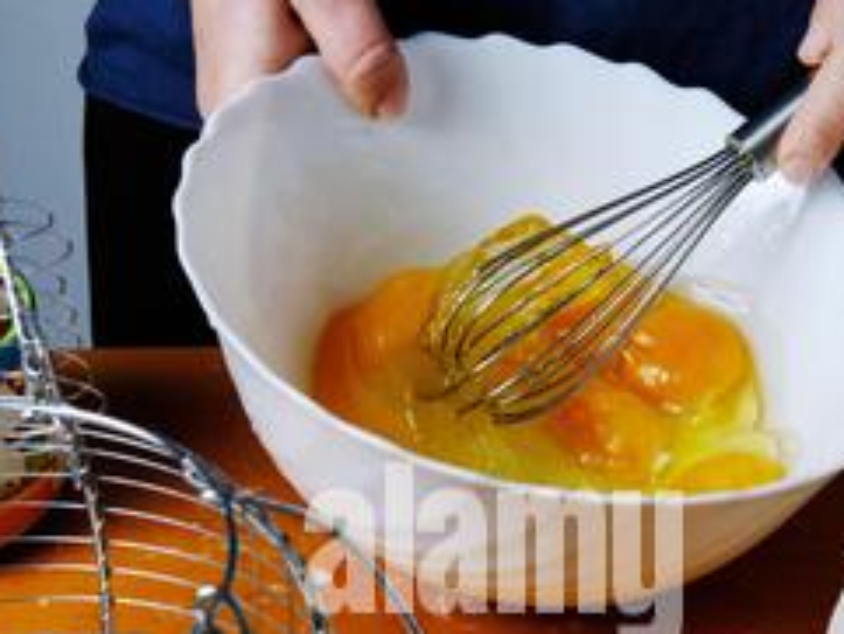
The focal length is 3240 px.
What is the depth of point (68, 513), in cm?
93.8
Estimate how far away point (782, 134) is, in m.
0.92
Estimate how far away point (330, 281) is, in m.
0.94
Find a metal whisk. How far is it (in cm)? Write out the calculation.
Location: (586, 281)
Edges: (439, 394), (803, 96)
Size in pixels = √((803 - 439)² + (394 - 96)²) = 470 px
True size ≈ 13.6 cm
Distance from the camera = focal length × true size / size in pixels = 3240 × 13.6 / 470 = 93.8 cm
